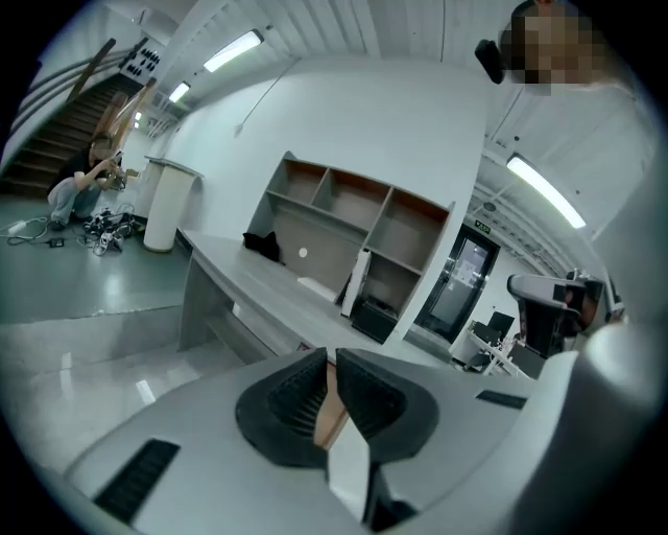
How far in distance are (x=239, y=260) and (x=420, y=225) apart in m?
0.792

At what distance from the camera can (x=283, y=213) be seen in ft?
2.866

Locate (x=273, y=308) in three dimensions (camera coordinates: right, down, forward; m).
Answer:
(-0.153, 0.101, 0.382)

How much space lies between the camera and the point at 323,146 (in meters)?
0.816

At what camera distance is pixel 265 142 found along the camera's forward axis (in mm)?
969

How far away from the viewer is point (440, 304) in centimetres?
274.1

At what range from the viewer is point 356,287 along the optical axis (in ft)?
1.751

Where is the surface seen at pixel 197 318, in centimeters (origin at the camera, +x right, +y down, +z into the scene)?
(-77.0, 27.6, 70.6)

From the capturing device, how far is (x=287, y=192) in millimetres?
864

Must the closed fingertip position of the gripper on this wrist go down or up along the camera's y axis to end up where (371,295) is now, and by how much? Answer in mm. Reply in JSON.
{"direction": "down", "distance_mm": 67}

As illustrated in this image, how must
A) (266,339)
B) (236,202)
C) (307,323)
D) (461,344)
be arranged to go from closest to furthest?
1. (307,323)
2. (266,339)
3. (236,202)
4. (461,344)

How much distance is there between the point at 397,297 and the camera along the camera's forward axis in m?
0.688

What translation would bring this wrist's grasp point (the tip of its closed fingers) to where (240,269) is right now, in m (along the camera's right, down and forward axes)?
(-0.337, -0.055, 0.398)

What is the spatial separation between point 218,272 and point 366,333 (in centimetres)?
52.4

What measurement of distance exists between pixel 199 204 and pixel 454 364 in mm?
4296

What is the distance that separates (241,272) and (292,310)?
23.6cm

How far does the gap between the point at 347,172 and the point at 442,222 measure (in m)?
0.471

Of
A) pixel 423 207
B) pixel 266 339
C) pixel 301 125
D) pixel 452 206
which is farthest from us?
pixel 301 125

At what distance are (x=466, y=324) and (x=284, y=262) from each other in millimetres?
3386

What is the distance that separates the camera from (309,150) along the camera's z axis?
845 mm

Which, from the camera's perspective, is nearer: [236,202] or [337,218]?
[337,218]

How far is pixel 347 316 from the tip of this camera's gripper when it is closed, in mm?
458

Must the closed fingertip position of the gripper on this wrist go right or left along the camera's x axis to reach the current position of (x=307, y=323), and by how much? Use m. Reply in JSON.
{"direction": "left", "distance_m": 0.076}

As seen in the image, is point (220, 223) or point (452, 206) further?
point (220, 223)

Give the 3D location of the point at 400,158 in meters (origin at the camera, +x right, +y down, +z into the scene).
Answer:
(0.346, -0.578, 0.679)

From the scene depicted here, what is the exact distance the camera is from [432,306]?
9.153 feet

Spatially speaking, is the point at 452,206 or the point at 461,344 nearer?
the point at 452,206
